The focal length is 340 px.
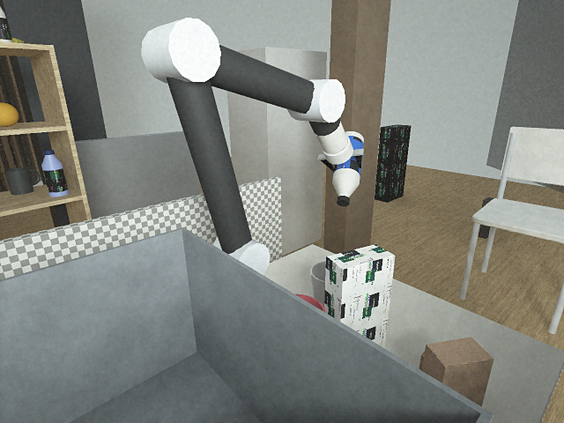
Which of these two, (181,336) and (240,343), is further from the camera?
(181,336)

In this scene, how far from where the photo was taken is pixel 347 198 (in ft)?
2.632

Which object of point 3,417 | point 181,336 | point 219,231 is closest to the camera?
point 3,417

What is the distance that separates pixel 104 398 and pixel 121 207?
5.004 ft

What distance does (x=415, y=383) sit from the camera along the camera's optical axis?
0.233 m

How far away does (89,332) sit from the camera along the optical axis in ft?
1.389

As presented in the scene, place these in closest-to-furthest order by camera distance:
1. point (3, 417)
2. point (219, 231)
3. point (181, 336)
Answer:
point (3, 417) < point (181, 336) < point (219, 231)

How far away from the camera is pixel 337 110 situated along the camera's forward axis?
664 millimetres

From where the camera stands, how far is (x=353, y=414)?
0.290 m

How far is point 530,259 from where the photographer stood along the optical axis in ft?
7.097

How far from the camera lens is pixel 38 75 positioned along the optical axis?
3.802 ft

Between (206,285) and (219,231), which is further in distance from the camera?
(219,231)

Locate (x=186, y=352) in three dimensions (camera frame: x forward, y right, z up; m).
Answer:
(0.535, -0.152, -0.225)

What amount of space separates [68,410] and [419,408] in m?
0.433

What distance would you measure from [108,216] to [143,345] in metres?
0.324

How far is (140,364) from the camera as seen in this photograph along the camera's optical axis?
48.4 centimetres

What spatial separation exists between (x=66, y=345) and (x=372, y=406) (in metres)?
0.361

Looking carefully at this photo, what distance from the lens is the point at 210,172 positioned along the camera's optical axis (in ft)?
1.807

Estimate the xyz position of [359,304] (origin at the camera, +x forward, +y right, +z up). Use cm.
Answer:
(48.0, 11.1, -13.2)

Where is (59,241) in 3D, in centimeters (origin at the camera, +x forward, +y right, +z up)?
(63.4, -41.9, -5.6)

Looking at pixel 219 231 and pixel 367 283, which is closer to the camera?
pixel 367 283

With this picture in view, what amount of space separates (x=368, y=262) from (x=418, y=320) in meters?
0.245

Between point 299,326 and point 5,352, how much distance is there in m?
0.325
